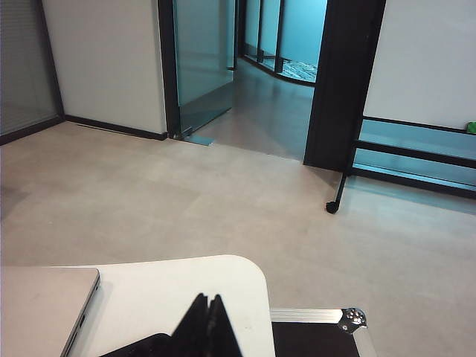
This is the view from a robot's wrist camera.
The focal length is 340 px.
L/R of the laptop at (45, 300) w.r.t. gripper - Left.
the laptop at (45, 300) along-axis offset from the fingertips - 167 millimetres.
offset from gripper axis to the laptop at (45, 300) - Left: 199 millimetres, then down: 212 millimetres.
